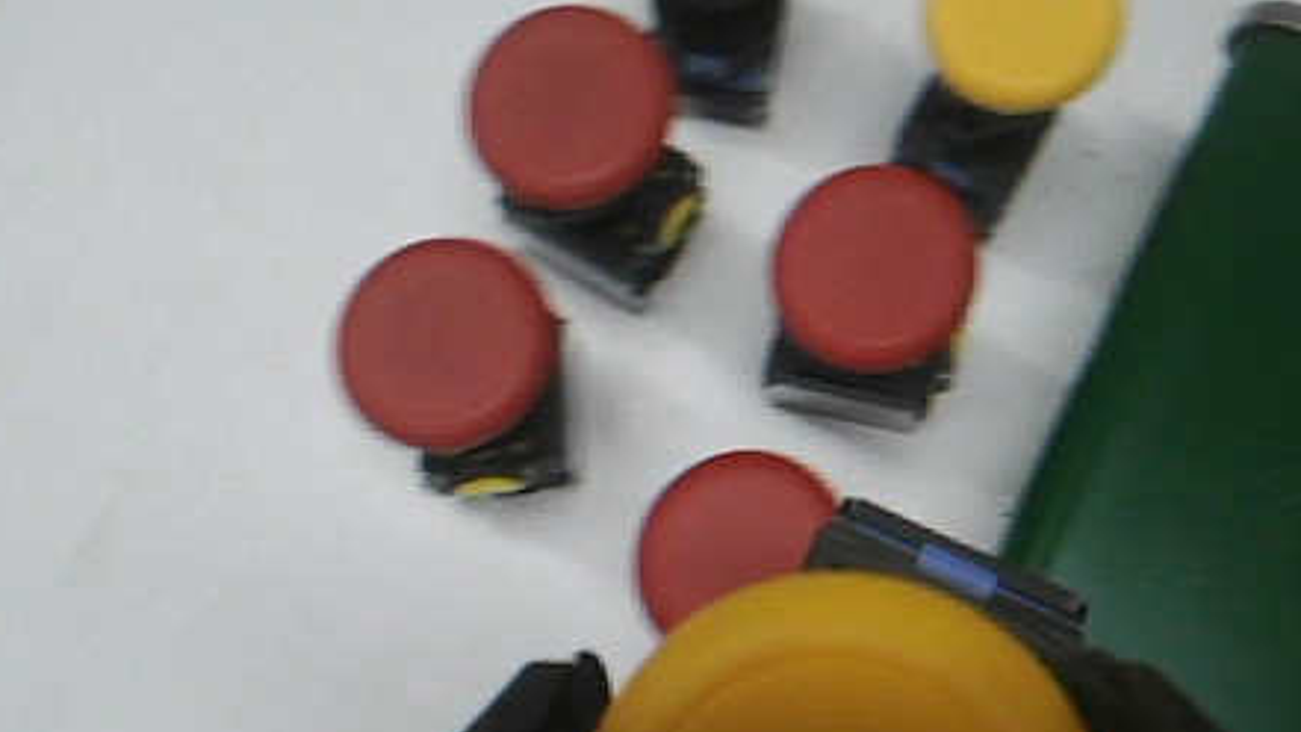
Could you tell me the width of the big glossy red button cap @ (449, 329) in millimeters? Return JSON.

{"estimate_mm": 37}

